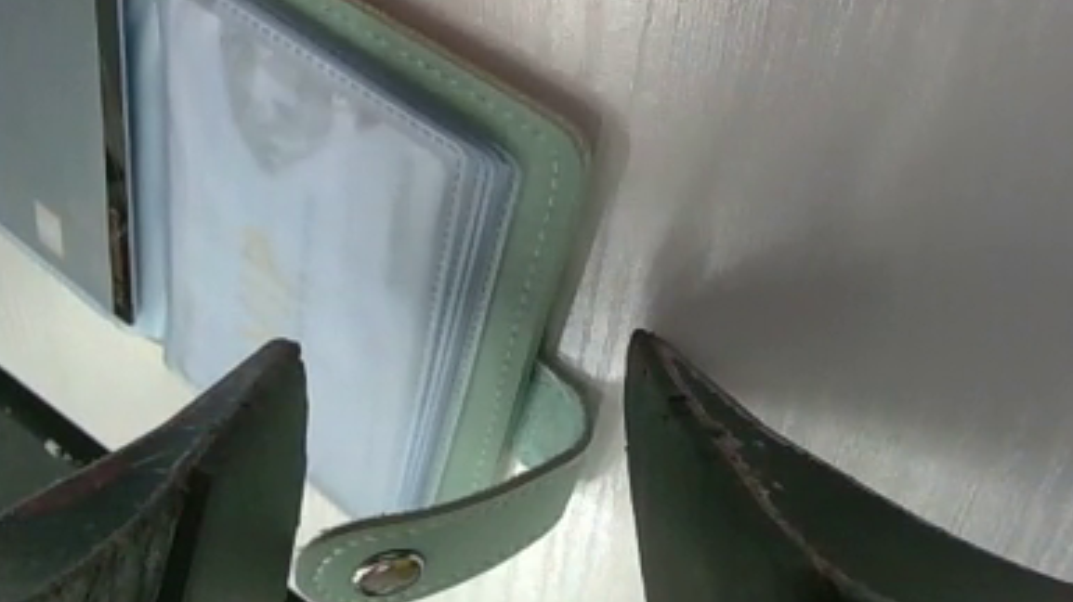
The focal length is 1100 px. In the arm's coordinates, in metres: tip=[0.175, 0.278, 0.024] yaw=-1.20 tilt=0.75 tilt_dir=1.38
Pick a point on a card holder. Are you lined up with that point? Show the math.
Card holder: pixel (469, 522)
Spot straight below the gripper: (513, 327)
Error right in the image: about 0.006 m, after correcting for the viewing angle (in raw pixels, the point is left of the landing spot)
Error up in the image: about -0.021 m
Image right, in the arm's axes = (cos(yaw), sin(yaw)) = (cos(-1.20), sin(-1.20)) = (0.362, -0.932)
Image up, in the arm's axes = (-sin(yaw), cos(yaw)) = (0.932, 0.362)
Move = error right * image right + error up * image up = 0.006 * (0.362, -0.932) + (-0.021) * (0.932, 0.362) = (-0.017, -0.013) m
Goal = tip + move = (0.175, 0.278) + (-0.017, -0.013) = (0.158, 0.265) m
Length of the move = sqrt((-0.017)^2 + (-0.013)^2) = 0.021 m
Lined up (within 0.02 m)? 0.021 >= 0.02, so no
